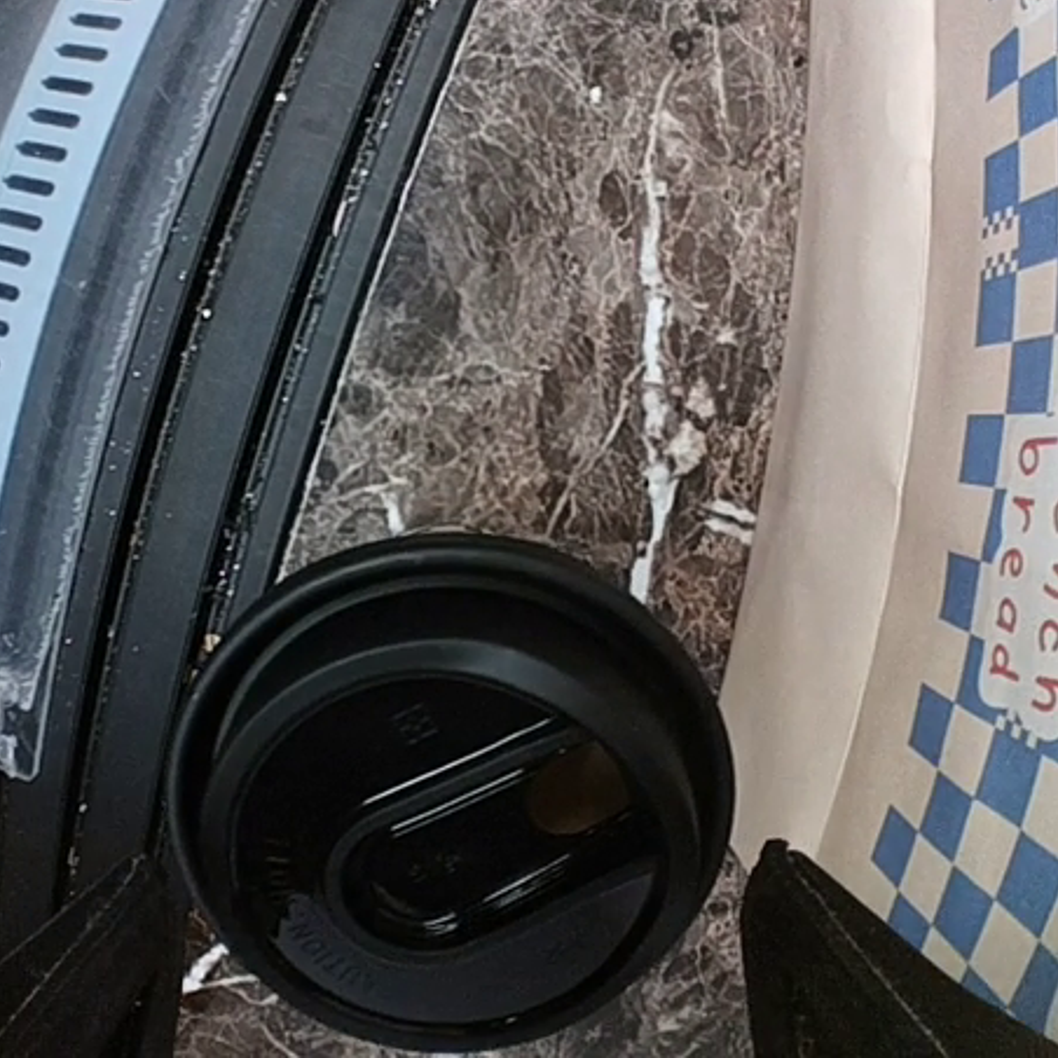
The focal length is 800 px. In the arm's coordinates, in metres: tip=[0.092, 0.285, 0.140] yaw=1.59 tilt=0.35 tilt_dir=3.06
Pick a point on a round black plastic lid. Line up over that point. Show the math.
Round black plastic lid: pixel (452, 764)
Going straight down, the gripper lands at: (461, 863)
Gap right in the image ≈ -0.001 m
Gap up in the image ≈ 0.016 m
Image right, in the arm's axes = (cos(yaw), sin(yaw)) = (cos(1.59), sin(1.59)) = (-0.019, 1.000)
Image up, in the arm's axes = (-sin(yaw), cos(yaw)) = (-1.000, -0.019)
Move = gap right × image right + gap up × image up = -0.001 × (-0.019, 1.000) + 0.016 × (-1.000, -0.019) = (-0.016, -0.001) m
Goal = tip + move = (0.092, 0.285) + (-0.016, -0.001) = (0.076, 0.284) m
Length of the move = √((-0.016)² + (-0.001)²) = 0.016 m
Already lined up (within 0.02 m)? 0.016 < 0.02, so yes
